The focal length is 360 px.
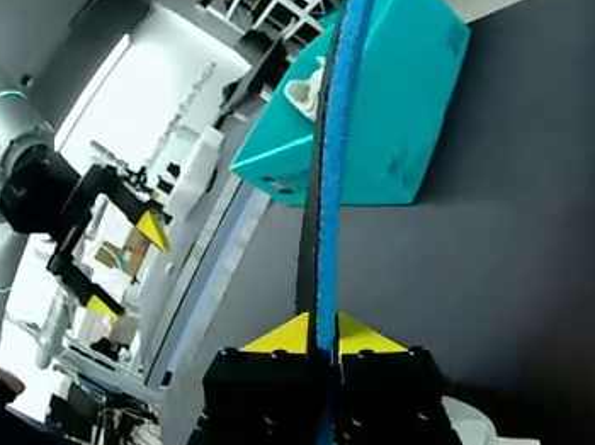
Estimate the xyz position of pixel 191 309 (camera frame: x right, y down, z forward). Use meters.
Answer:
(-0.370, 0.308, 1.183)

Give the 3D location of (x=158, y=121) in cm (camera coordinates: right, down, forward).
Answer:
(-186.7, -129.8, 437.3)

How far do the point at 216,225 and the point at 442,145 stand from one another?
966 mm

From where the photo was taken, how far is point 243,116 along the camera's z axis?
4.59 m

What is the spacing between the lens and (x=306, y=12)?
3610 millimetres

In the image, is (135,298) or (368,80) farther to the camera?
(135,298)

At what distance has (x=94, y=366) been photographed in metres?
1.71

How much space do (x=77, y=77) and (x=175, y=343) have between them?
428.2 centimetres

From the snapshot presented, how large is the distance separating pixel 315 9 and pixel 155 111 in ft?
8.03

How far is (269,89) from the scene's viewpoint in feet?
11.40

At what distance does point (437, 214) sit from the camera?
1.135ft

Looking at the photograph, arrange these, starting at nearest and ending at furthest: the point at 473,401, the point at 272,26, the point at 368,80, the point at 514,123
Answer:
the point at 473,401
the point at 514,123
the point at 368,80
the point at 272,26

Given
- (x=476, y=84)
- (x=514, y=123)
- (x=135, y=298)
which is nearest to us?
(x=514, y=123)

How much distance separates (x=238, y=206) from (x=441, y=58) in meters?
0.94

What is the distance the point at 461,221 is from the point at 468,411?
0.20 metres

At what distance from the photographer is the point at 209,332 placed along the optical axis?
761mm

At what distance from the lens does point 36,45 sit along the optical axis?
3.13 metres

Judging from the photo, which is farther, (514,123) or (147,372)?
(147,372)

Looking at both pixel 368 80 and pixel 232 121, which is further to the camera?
pixel 232 121

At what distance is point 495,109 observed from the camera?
332 millimetres

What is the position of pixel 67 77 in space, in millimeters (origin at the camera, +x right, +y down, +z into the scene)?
(-3106, -1799, 3727)

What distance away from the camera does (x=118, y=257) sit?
4.02 meters

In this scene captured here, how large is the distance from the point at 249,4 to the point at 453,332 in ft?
16.24
